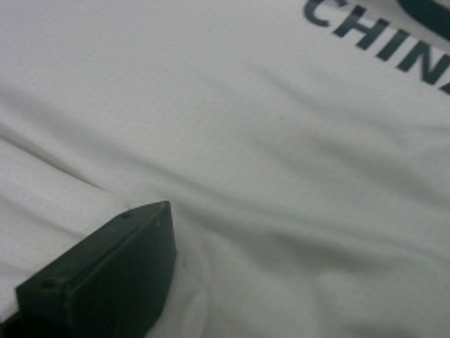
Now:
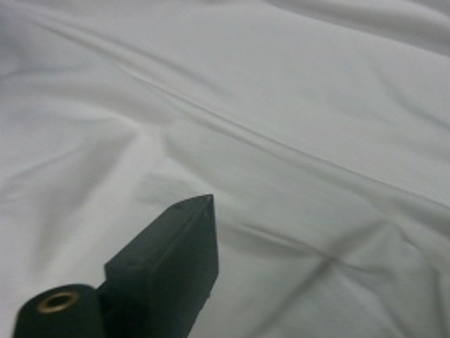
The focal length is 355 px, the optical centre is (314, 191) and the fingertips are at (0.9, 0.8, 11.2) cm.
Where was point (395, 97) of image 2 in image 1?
[223, 45]
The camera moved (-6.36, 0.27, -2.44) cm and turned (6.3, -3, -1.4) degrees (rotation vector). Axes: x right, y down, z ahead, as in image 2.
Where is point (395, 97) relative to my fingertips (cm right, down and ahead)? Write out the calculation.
In image 1: (223, 45)
Lens distortion: small
With the camera's turn undone = (223, 45) rotated by (-6.3, 3, 1.4) degrees = (249, 88)
Parallax in x = 249 - 395 = -146 px
Pixels from centre = 249 - 314 = -65 px
Depth = (focal length * move right - pixels from centre * move ahead) / parallax = (355 * (-6.36) - (-65) * (-2.44)) / (-146) = (-2257.8 - 158.6) / (-146) = -2416.4 / (-146) = 16.6 cm
Right of the camera = (x - centre x) * depth / focal length = (395 - 314) * 16.6 / 355 = 3.8 cm
Down from the camera = (y - centre y) * depth / focal length = (97 - 191) * 16.6 / 355 = -4.4 cm
From the fingertips = (right, down, depth) - fingertips = (3.8, -4.4, 16.6) - (0.9, 0.8, 11.2) = (2.9, -5.2, 5.4) cm
Would the fingertips close on that exact spot? no
